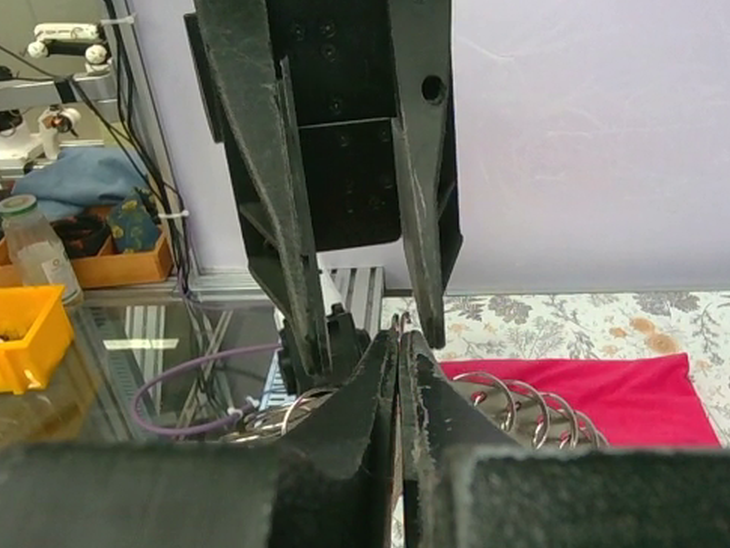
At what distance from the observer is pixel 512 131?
0.771 m

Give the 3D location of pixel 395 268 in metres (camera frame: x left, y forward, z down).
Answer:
(-0.047, 0.903, -0.008)

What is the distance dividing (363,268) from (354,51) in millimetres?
722

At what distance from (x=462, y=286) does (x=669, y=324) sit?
0.990 ft

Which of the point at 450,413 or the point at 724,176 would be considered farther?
the point at 724,176

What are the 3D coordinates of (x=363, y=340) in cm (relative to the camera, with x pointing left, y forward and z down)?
(0.1, 58.7, 6.6)

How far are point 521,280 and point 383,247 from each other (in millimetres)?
220

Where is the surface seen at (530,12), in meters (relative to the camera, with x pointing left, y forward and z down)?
(-0.198, 0.687, -0.312)

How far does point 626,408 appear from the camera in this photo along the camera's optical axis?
621 mm

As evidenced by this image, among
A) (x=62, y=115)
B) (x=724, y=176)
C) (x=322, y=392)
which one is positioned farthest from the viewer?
(x=62, y=115)

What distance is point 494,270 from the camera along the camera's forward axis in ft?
2.926

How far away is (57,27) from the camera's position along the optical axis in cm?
177.7

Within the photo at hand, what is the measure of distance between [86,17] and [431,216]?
2.496 metres

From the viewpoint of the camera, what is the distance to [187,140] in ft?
2.639

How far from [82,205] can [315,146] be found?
91.0cm

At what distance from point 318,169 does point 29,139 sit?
1.327m

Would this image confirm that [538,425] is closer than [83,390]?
Yes

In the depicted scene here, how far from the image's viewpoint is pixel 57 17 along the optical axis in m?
2.238

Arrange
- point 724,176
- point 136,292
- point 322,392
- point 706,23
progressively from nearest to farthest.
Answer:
point 322,392, point 706,23, point 724,176, point 136,292

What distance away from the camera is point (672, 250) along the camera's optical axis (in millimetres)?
850

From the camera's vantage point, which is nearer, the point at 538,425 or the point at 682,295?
the point at 538,425

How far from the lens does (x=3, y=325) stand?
800 millimetres

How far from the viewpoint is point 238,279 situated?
908mm
